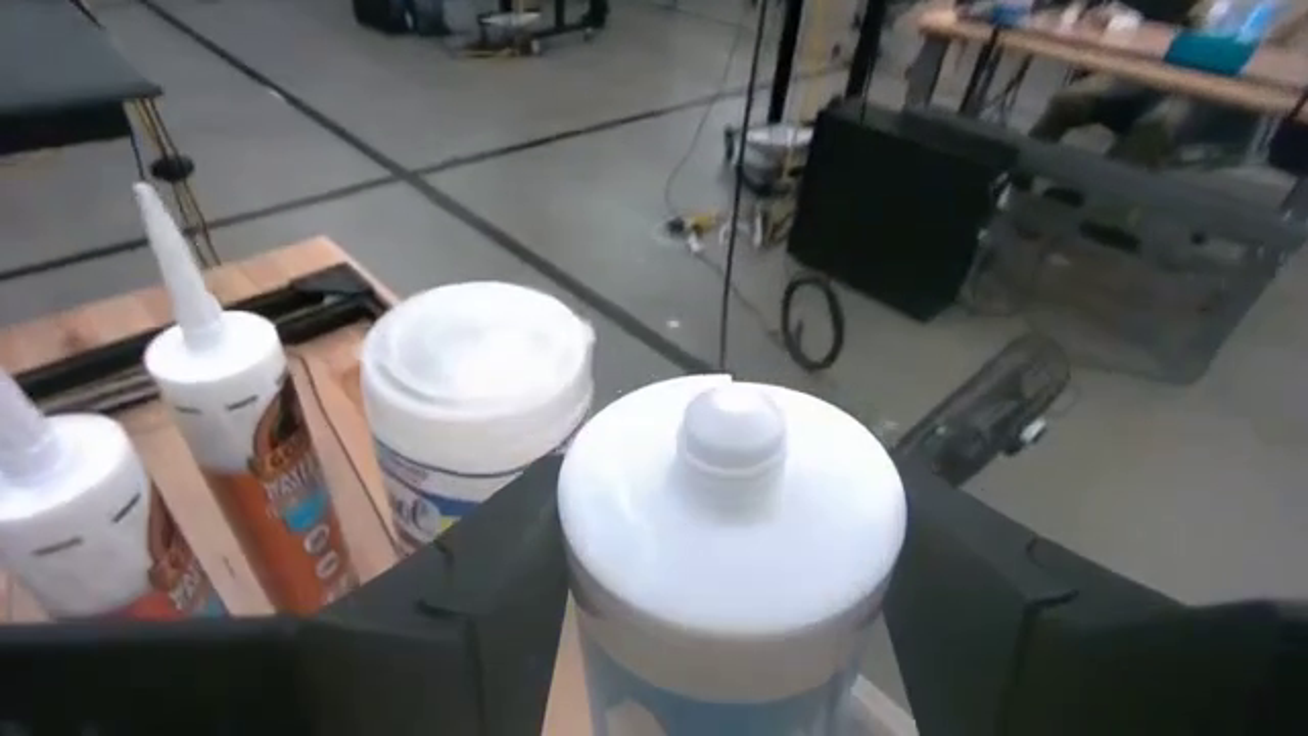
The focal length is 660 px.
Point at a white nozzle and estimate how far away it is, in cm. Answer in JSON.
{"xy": [197, 309], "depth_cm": 26.2}
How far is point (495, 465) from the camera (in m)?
0.285
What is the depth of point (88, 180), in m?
2.663
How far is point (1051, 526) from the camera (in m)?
1.611
